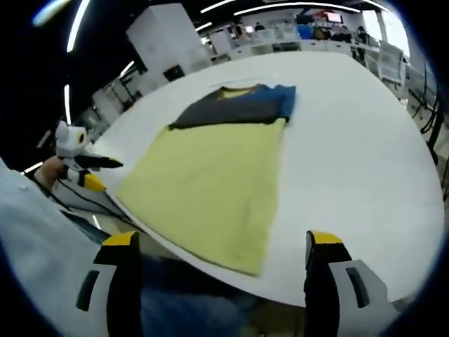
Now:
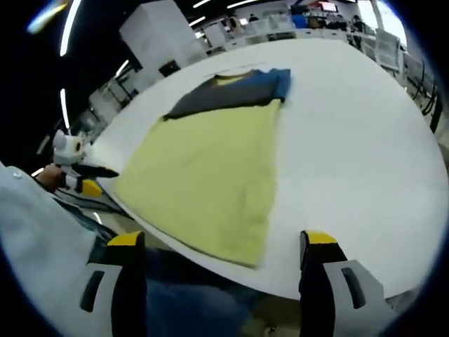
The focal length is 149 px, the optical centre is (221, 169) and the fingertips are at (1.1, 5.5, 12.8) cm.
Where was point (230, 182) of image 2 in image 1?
[235, 196]
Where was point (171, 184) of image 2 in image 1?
[177, 195]
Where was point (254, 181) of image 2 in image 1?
[258, 197]
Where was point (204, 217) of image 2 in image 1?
[210, 228]
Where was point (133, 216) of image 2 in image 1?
[138, 223]
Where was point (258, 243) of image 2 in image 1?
[260, 253]
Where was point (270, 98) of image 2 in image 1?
[275, 117]
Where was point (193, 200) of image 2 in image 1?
[199, 212]
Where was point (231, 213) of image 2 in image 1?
[235, 225]
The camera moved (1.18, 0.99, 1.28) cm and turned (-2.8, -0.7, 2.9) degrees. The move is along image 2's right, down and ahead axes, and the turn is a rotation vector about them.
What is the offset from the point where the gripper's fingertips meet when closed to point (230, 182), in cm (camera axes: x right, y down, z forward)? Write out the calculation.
Match in image 1: (235, 196)
Lens distortion: small
Corrected for the turn = (235, 196) rotated by (2.8, 0.7, -2.9) degrees = (238, 188)
Disparity in x = 238 - 230 = 8 px, too small to triangulate
Depth ≈ 17.7 cm
Right of the camera = (x - centre x) * depth / focal length = (230 - 221) * 17.7 / 149 = 1.1 cm
Down from the camera = (y - centre y) * depth / focal length = (182 - 169) * 17.7 / 149 = 1.5 cm
Offset = (right, down, depth) - fingertips = (1.1, 1.5, 17.7) - (1.1, 5.5, 12.8) = (0.0, -4.0, 4.9) cm
Between the fingers? no
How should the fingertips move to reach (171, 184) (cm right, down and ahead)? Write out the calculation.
Match in image 1: (177, 195)
Lens distortion: small
Corrected for the turn = (177, 195) rotated by (2.8, 0.7, -2.9) degrees = (180, 190)
Disparity in x = 180 - 171 = 9 px, too small to triangulate
Depth ≈ 22.0 cm
Right of the camera ≈ -7.7 cm
Down from the camera ≈ 2.4 cm
Offset = (right, down, depth) - fingertips = (-7.7, 2.4, 22.0) - (1.1, 5.5, 12.8) = (-8.8, -3.1, 9.2) cm
Between the fingers? no
